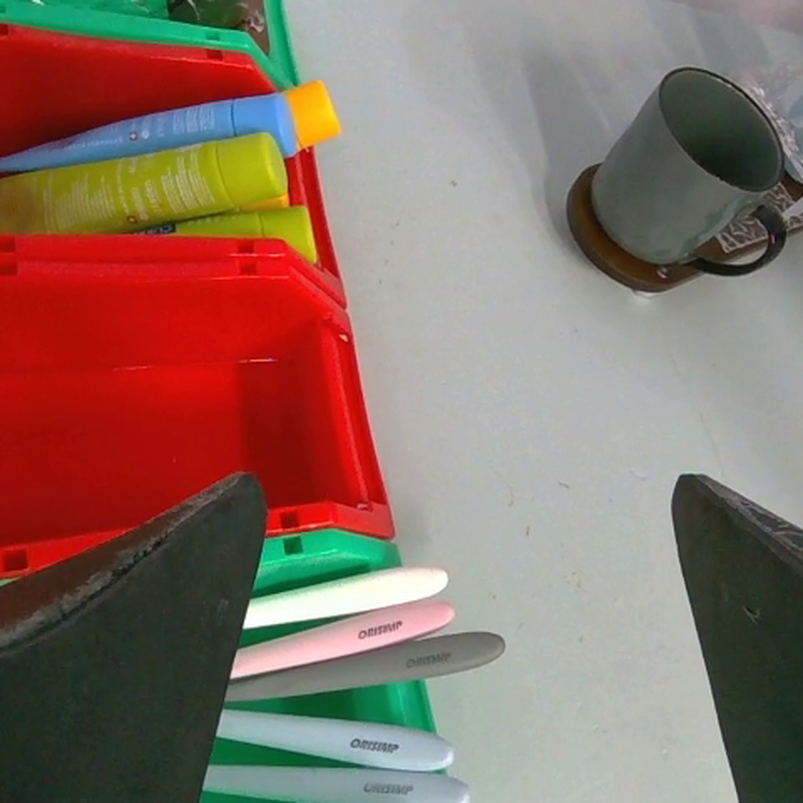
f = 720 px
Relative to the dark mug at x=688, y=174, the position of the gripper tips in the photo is lower.
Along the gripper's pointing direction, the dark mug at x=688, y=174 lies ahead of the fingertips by 27 centimetres.
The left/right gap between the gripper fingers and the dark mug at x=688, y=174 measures 12 centimetres right.
